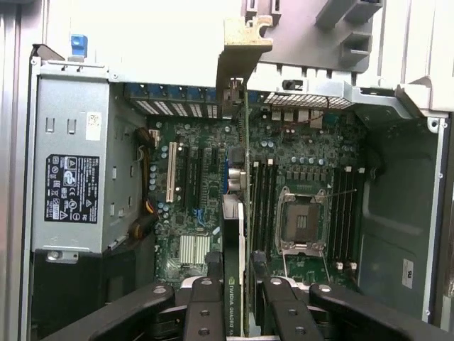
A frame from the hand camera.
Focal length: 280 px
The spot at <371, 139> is 0.03 meters above the table.
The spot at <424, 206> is 0.15 meters above the table.
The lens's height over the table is 0.42 meters.
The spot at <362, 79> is 0.00 meters above the table.
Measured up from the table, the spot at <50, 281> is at 0.15 meters.
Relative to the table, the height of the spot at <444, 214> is 0.16 meters.
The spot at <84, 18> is 0.00 meters above the table.
